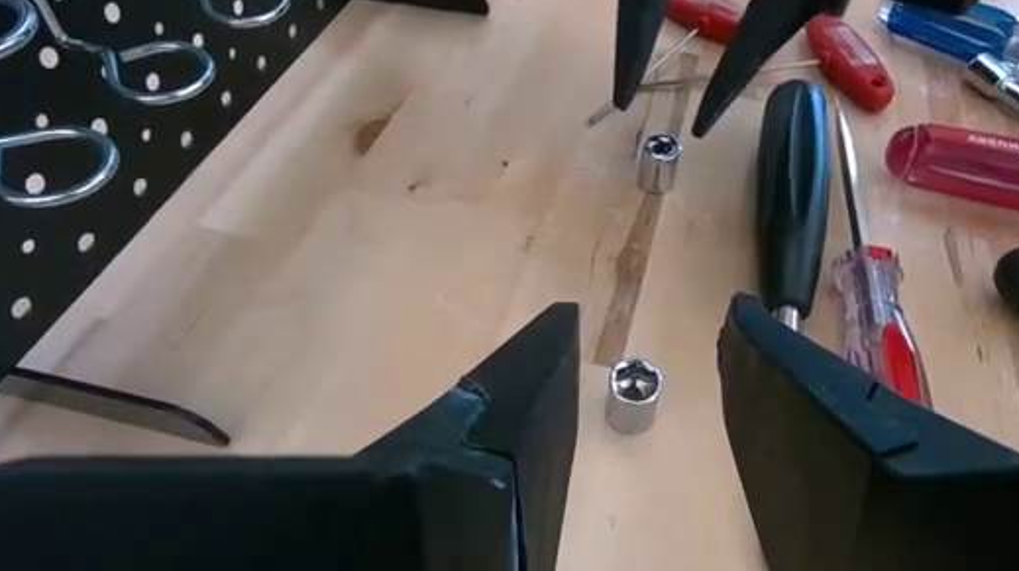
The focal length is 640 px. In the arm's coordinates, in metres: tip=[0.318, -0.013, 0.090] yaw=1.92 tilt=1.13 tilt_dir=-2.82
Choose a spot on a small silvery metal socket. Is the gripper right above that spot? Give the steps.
Small silvery metal socket: pixel (635, 395)
Going straight down, the gripper lands at: (610, 533)
Error right in the image ~ 0.005 m
Error up in the image ~ 0.032 m
Image right, in the arm's axes = (cos(yaw), sin(yaw)) = (cos(1.92), sin(1.92)) = (-0.342, 0.940)
Image up, in the arm's axes = (-sin(yaw), cos(yaw)) = (-0.940, -0.342)
Move = error right * image right + error up * image up = 0.005 * (-0.342, 0.940) + 0.032 * (-0.940, -0.342) = (-0.032, -0.006) m
Target = tip + move = (0.318, -0.013) + (-0.032, -0.006) = (0.286, -0.019) m
Length of the move = sqrt((-0.032)**2 + (-0.006)**2) = 0.033 m
Lined up (within 0.02 m)? 0.033 >= 0.02, so no
